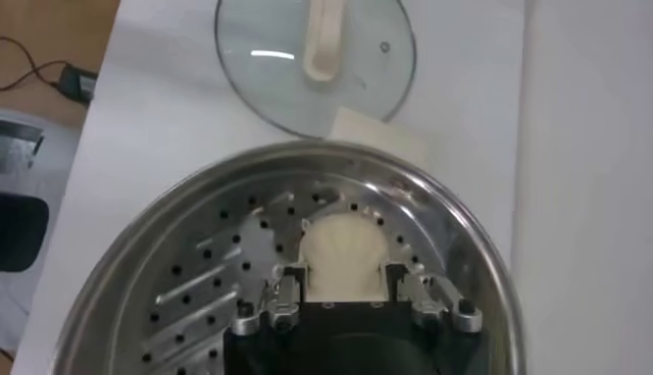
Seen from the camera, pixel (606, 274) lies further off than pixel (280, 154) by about 274 mm.
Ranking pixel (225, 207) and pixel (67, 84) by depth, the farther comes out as pixel (67, 84).
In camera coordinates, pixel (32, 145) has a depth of 803 mm.
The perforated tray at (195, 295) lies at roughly 253 mm from the camera.
